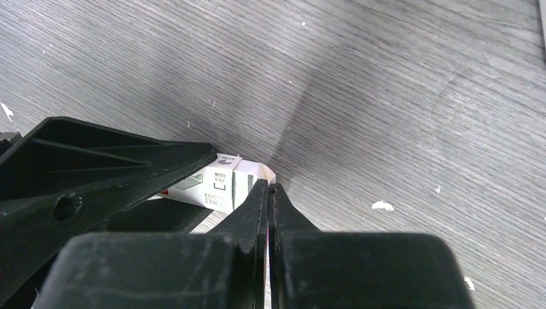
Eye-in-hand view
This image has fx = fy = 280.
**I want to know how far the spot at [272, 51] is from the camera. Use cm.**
Roughly 12.9 centimeters

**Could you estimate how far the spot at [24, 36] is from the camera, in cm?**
Roughly 17.5 centimeters

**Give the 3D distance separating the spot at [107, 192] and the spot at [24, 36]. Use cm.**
Roughly 14.6 centimeters

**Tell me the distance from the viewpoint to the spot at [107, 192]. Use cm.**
Roughly 10.7 centimeters

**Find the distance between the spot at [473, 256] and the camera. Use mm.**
Roughly 141 millimeters

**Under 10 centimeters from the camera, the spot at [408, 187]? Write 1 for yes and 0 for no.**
0

